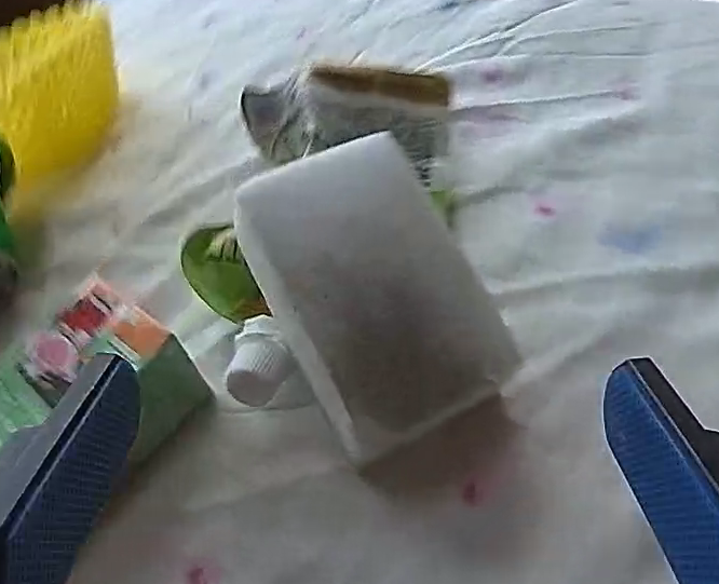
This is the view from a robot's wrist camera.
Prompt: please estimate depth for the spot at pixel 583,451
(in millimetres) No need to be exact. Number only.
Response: 168

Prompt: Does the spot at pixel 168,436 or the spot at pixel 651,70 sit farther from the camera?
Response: spot at pixel 651,70

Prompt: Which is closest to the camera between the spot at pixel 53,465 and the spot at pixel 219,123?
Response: spot at pixel 53,465

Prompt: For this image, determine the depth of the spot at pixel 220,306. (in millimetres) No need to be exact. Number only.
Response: 206

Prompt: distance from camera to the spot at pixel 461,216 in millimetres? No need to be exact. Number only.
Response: 232

